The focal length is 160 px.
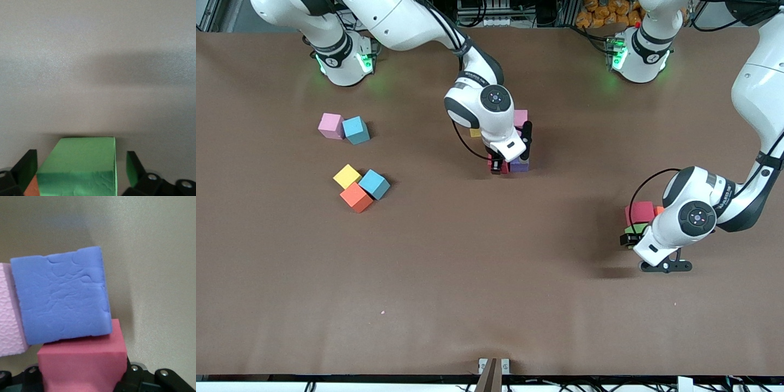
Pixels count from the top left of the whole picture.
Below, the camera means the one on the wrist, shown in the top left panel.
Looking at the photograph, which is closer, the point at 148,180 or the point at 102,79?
the point at 148,180

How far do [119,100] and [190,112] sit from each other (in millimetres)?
72

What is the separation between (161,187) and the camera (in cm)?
10.0

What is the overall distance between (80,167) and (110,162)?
2.3cm

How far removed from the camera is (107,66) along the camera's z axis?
6.18 inches

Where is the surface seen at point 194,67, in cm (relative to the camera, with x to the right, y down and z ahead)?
(9.1, -2.9, 15.3)

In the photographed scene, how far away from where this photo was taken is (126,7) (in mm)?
146

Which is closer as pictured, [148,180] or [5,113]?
[148,180]

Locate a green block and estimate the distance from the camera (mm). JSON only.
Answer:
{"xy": [78, 165], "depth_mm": 123}

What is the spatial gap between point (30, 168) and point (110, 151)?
2.79 inches

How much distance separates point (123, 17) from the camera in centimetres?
14.7

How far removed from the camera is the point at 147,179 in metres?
0.104

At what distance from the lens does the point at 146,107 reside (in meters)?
0.163

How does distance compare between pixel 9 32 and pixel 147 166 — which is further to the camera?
pixel 147 166

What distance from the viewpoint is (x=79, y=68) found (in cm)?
15.9

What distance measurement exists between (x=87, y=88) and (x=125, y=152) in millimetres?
82

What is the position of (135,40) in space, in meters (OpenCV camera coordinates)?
(0.035, -0.055, 0.151)

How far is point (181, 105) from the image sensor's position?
161mm
